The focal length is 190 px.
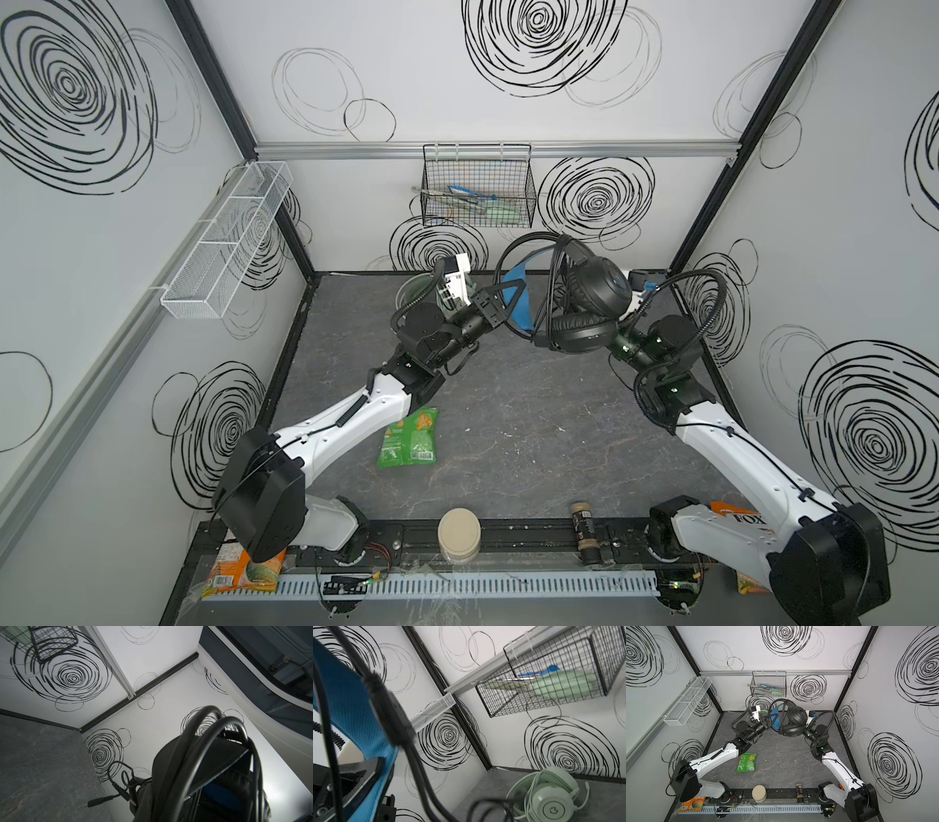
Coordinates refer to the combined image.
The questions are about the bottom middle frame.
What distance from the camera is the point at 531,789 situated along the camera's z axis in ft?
1.645

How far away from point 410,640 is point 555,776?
78.2cm

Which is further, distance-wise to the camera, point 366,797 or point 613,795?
point 613,795

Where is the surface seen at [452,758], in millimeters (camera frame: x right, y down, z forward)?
(-78, 158, 892)

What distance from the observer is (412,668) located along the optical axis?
845mm

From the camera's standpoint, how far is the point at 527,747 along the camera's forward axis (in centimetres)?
73.2

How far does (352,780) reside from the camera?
167 millimetres

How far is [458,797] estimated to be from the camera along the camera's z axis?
34.47 inches

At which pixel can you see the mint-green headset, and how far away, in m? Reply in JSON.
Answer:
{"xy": [551, 805], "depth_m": 0.436}

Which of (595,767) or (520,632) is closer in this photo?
(520,632)

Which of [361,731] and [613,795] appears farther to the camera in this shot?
[613,795]

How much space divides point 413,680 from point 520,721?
0.491 metres

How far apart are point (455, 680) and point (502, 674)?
300 mm

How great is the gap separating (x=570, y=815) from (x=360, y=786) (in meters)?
0.469

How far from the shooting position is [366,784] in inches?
5.58

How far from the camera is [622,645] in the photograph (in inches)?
13.27

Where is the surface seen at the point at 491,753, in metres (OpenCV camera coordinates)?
(0.114, 0.147, 0.948)

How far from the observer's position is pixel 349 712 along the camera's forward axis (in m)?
0.138
